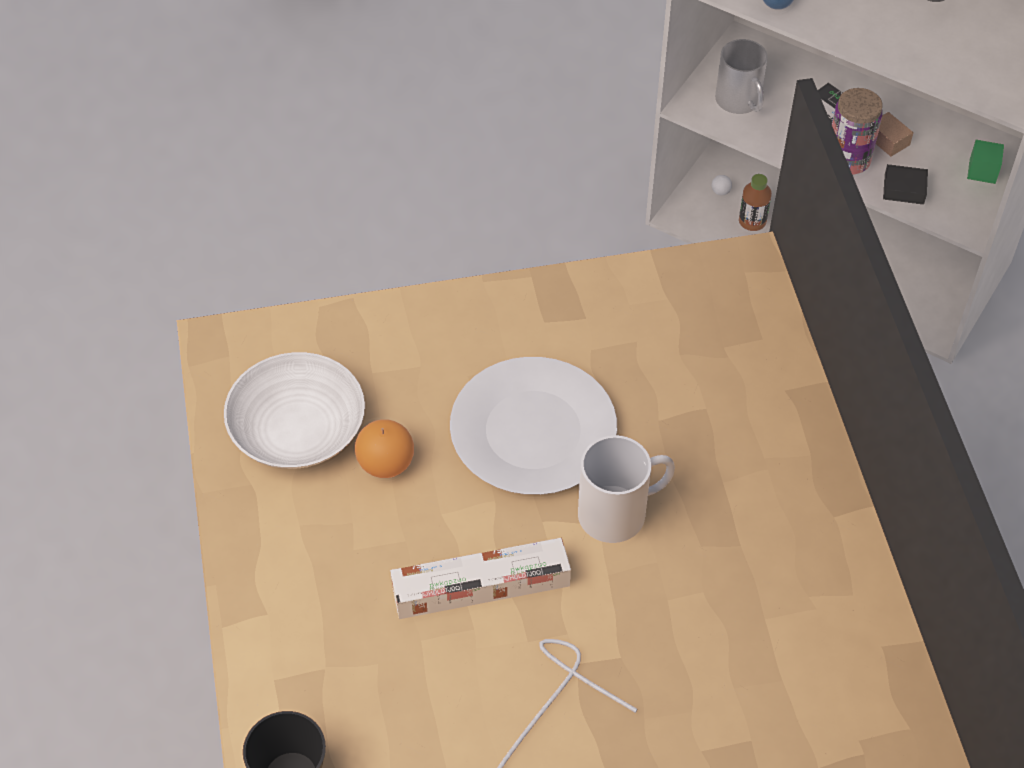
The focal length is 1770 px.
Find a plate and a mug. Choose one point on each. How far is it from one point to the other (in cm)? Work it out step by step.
Plate: at (530, 423), depth: about 219.1 cm
Mug: at (617, 474), depth: about 211.6 cm
Offset across the image: about 11.9 cm
Depth offset = 219.1 - 211.6 = 7.5 cm
Straight-line distance = sqrt(offset across the image^2 + depth offset^2) = sqrt(11.9^2 + 7.5^2) = 14.1 cm
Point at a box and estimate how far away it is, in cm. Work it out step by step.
Location: (480, 578)
Edge pixels: (394, 594), (567, 561)
Apparent span = sqrt((567 - 394)^2 + (594 - 561)^2) = 176 px
True span: about 20.1 cm
Depth = focal length * true span / apparent span = 1770 * 20.1 / 176 = 202.1 cm
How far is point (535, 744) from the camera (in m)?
1.946
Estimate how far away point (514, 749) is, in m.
1.938
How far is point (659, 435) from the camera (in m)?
2.186
